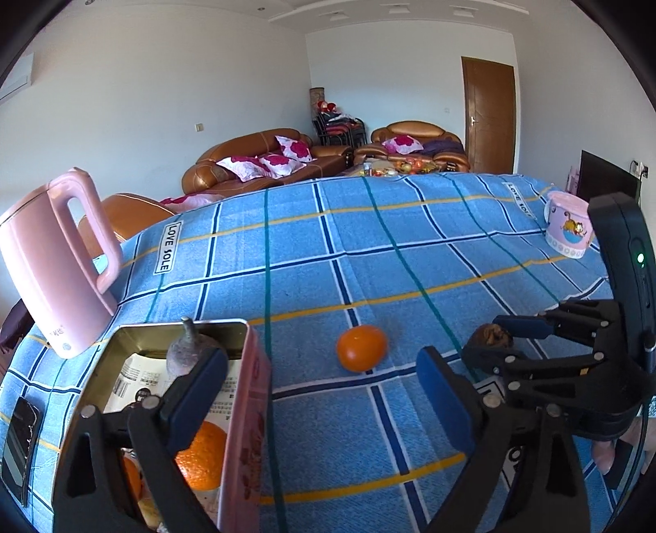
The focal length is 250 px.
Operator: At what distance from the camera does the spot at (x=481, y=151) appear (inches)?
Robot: 119.1 in
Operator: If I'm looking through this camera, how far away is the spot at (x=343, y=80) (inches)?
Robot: 126.1 in
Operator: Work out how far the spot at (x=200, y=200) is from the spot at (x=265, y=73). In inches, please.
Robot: 107.5 in
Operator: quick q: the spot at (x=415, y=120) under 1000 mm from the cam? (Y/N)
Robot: N
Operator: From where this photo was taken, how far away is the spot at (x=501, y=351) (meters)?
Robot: 0.131 m
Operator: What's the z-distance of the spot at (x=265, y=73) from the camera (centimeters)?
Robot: 253.0 cm
